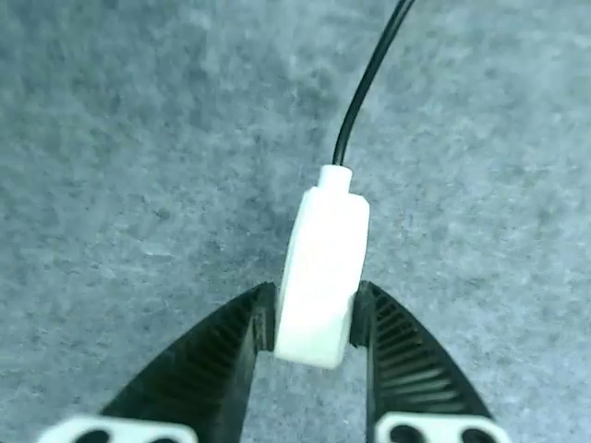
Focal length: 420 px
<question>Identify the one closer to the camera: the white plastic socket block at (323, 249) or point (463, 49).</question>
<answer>Depth-wise, of the white plastic socket block at (323, 249) and point (463, 49), the nearer is the white plastic socket block at (323, 249).</answer>
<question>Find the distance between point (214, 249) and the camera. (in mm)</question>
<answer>Point (214, 249) is at a depth of 167 millimeters.</answer>
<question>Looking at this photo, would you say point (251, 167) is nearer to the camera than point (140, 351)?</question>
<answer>Yes</answer>
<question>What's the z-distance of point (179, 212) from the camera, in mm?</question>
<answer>By my estimate, point (179, 212) is 161 millimeters from the camera.</answer>
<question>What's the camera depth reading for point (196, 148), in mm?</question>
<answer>Point (196, 148) appears at a camera distance of 152 millimeters.</answer>
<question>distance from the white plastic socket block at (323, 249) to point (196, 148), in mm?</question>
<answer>The straight-line distance between the white plastic socket block at (323, 249) and point (196, 148) is 66 millimeters.</answer>
